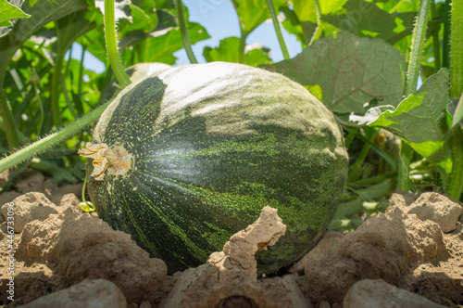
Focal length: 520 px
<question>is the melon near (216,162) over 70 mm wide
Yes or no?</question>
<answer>yes</answer>
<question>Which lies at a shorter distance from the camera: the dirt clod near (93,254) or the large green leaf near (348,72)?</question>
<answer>That's the dirt clod.</answer>
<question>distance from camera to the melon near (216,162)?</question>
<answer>That's 47.5 cm.</answer>
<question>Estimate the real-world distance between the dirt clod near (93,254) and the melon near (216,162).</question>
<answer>Roughly 13.5 cm in a straight line.</answer>
